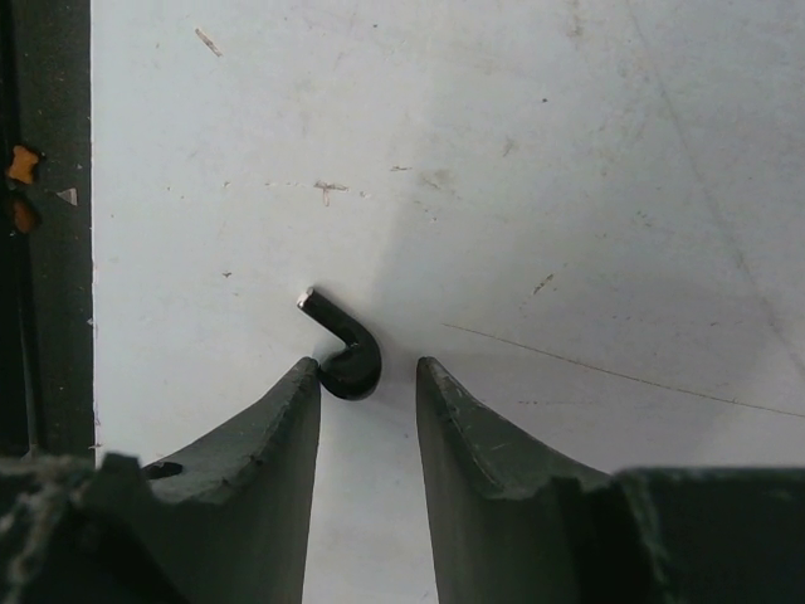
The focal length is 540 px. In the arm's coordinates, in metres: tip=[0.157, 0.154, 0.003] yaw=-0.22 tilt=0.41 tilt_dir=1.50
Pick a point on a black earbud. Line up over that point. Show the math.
Black earbud: at (349, 359)
Spot straight below the gripper: (365, 367)
Offset right in the picture ≈ -0.004 m
Offset up in the picture ≈ 0.002 m
Picture right, in the arm's axes = (cos(yaw), sin(yaw)) = (cos(-0.22), sin(-0.22)) = (0.976, -0.218)
Picture up, in the arm's axes = (-sin(yaw), cos(yaw)) = (0.218, 0.976)
Move = offset right × picture right + offset up × picture up = -0.004 × (0.976, -0.218) + 0.002 × (0.218, 0.976) = (-0.003, 0.003) m
New position = tip + move = (0.157, 0.154) + (-0.003, 0.003) = (0.154, 0.157) m
Distance to move = √((-0.003)² + 0.003²) = 0.004 m
Lined up before the move (within 0.02 m)? 0.004 < 0.02, so yes
